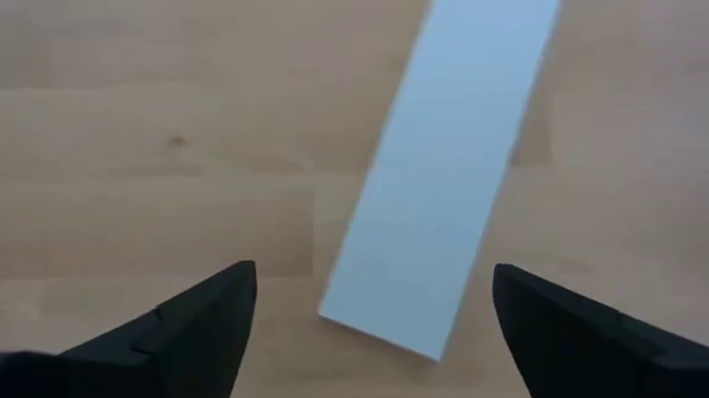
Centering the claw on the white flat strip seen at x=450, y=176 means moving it 4cm right and 1cm up.
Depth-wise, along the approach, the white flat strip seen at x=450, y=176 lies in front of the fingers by 6cm.
